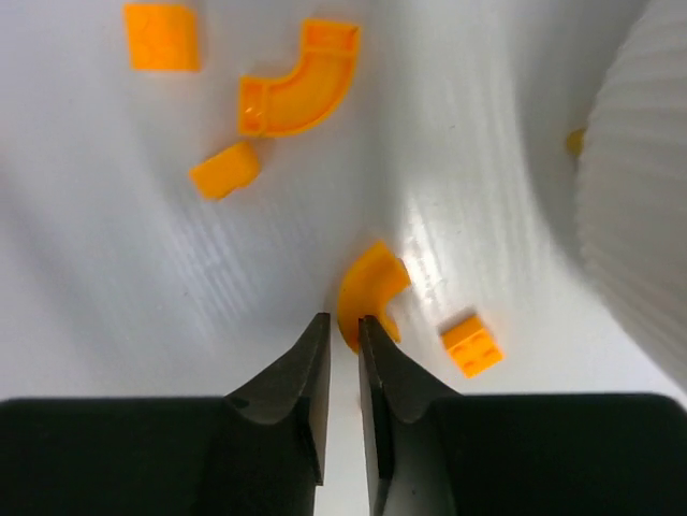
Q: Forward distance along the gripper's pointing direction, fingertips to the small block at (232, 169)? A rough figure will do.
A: 2 cm.
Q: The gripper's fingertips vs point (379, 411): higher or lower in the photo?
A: Higher.
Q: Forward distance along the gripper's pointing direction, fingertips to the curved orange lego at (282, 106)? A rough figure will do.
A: 3 cm.
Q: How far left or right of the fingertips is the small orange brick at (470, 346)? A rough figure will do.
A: Right by 4 cm.
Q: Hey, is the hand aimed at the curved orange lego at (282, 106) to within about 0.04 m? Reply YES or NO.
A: NO.
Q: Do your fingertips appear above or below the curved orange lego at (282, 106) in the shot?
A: Below.
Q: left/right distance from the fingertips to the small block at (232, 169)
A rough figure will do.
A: Left by 3 cm.
